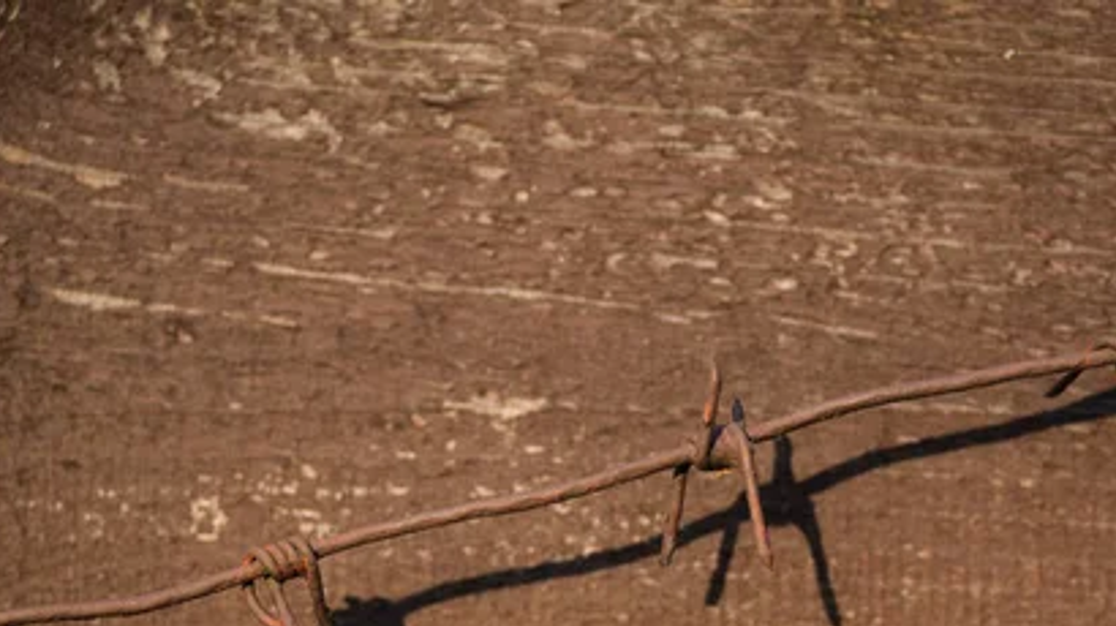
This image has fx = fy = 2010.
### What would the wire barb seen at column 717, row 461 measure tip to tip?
4.0cm

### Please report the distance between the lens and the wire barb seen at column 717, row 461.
40.2cm

